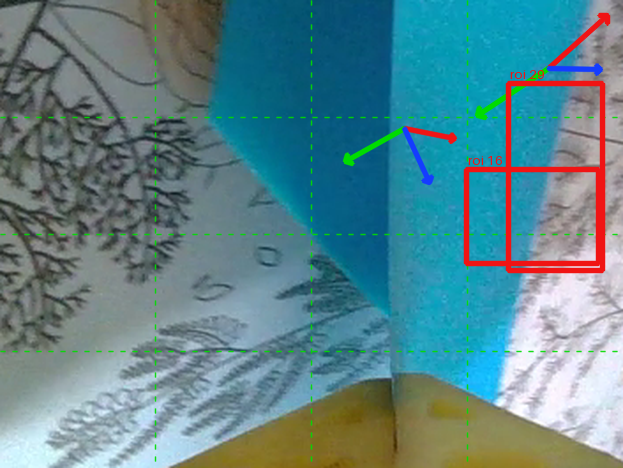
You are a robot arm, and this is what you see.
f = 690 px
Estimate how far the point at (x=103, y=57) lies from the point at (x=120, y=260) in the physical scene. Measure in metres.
~0.027 m
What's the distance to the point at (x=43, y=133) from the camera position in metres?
~0.080 m
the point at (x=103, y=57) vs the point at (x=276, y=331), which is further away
The point at (x=276, y=331)
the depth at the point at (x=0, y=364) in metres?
~0.089 m
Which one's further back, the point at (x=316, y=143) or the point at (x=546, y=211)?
The point at (x=546, y=211)
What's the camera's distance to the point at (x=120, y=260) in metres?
~0.094 m
